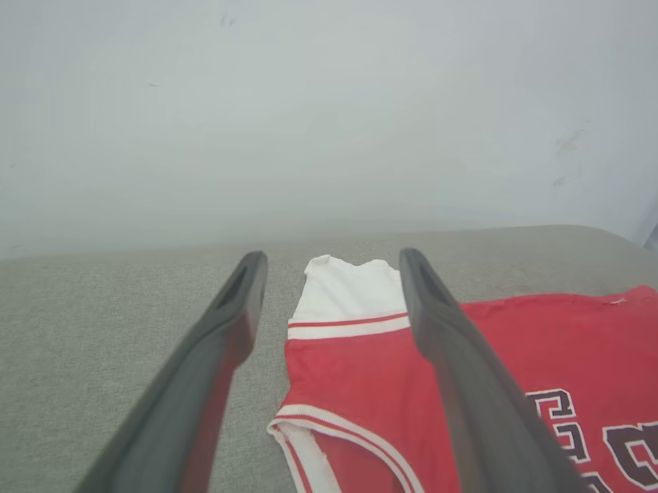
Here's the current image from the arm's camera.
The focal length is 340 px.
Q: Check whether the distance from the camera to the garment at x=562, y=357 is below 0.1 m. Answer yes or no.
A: no
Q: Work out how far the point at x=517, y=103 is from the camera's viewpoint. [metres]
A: 0.630
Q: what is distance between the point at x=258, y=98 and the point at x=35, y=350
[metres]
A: 0.423
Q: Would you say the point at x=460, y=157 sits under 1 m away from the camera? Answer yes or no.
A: yes
